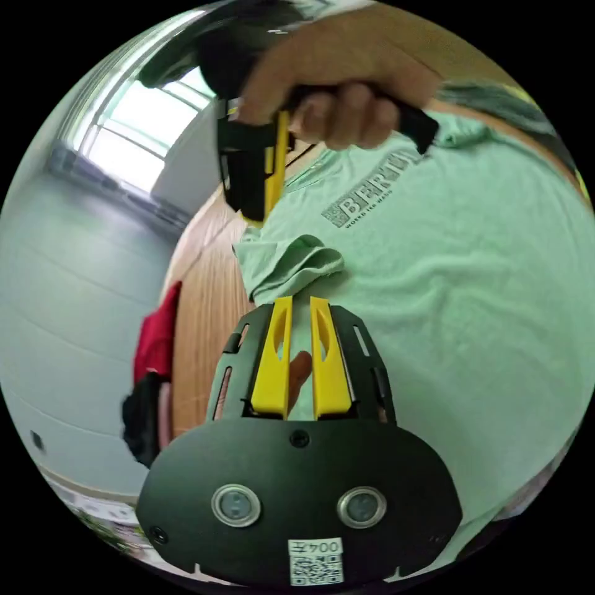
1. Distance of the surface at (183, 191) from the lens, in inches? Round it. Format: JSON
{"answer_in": 54}
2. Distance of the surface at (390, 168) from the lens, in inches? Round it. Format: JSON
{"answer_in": 10}
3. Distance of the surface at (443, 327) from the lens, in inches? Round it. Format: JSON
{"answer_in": 6}
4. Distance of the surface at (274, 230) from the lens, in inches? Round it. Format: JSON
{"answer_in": 14}
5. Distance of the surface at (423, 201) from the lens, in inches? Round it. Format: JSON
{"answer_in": 8}
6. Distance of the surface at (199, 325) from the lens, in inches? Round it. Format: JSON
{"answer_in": 14}
